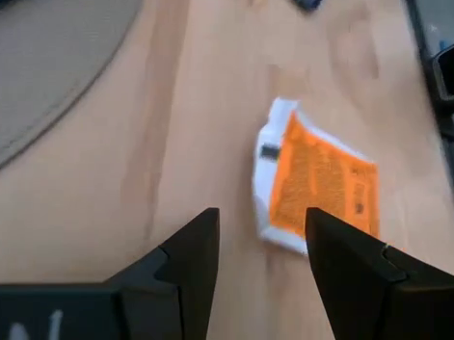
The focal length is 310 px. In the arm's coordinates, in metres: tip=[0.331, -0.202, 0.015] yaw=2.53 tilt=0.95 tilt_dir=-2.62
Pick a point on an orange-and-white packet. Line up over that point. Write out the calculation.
Orange-and-white packet: pixel (316, 181)
Where the gripper would land: (239, 235)
Error right in the picture ≈ 0.036 m
Error up in the picture ≈ 0.029 m
Picture right, in the arm's axes = (cos(yaw), sin(yaw)) = (cos(2.53), sin(2.53)) = (-0.819, 0.574)
Picture up, in the arm's axes = (-sin(yaw), cos(yaw)) = (-0.574, -0.819)
Move = error right × picture right + error up × picture up = 0.036 × (-0.819, 0.574) + 0.029 × (-0.574, -0.819) = (-0.046, -0.003) m
Target = tip + move = (0.331, -0.202) + (-0.046, -0.003) = (0.285, -0.205) m
Length of the move = √((-0.046)² + (-0.003)²) = 0.046 m
Already lined up (within 0.02 m)? 0.046 ≥ 0.02, so no
